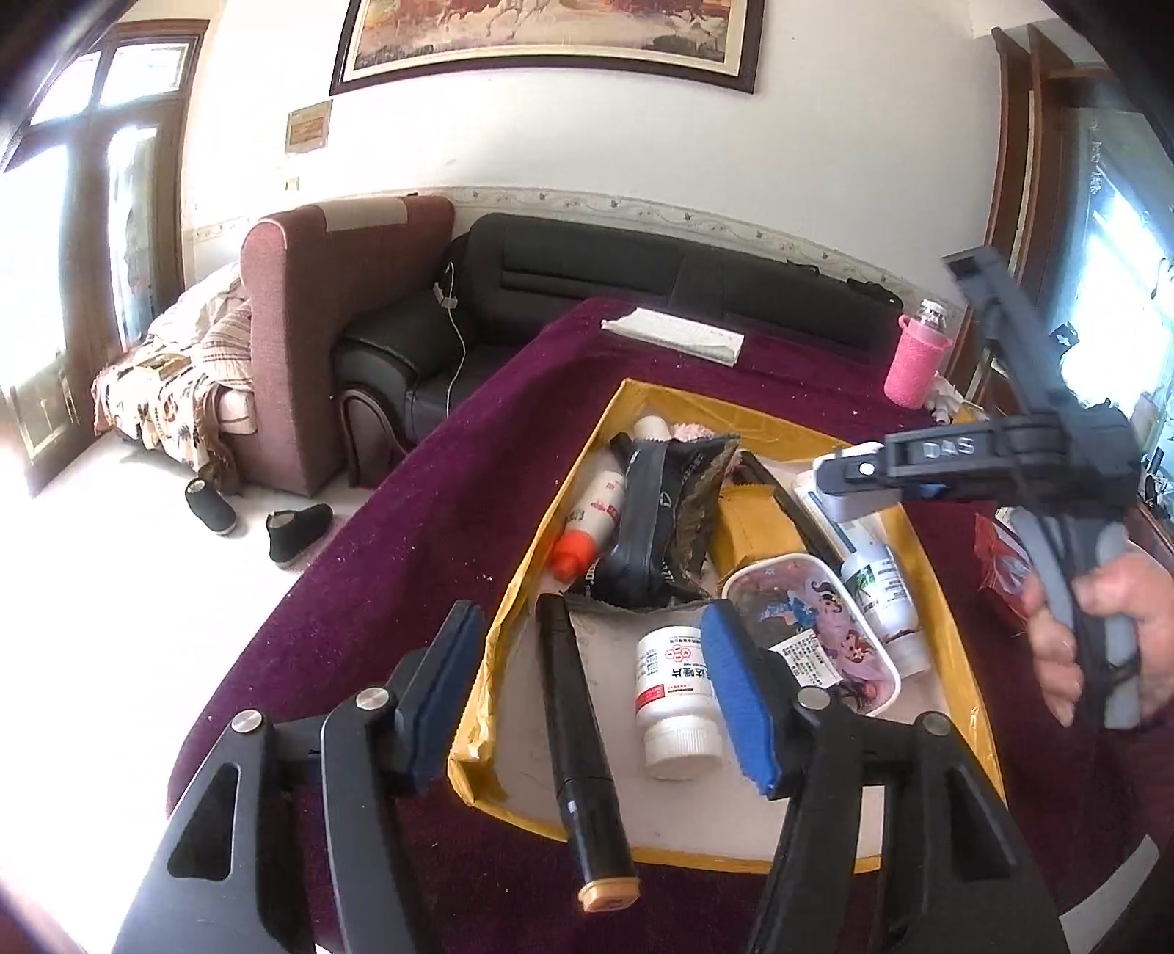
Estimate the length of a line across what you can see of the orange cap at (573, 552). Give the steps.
Actual size ≈ 2.6 cm
Edge pixels: (556, 579), (587, 533)
Size in pixels = √((587 − 556)² + (579 − 533)²) = 55 px
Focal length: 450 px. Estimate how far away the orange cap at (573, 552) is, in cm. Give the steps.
Depth = focal length × actual size / size in pixels = 450 × 2.6 / 55 = 21.3 cm
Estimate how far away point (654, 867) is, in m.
0.116
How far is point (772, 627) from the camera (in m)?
0.177
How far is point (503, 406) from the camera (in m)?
0.336
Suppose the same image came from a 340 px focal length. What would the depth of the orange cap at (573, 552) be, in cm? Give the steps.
Depth = focal length × actual size / size in pixels = 340 × 2.6 / 55 = 16.1 cm
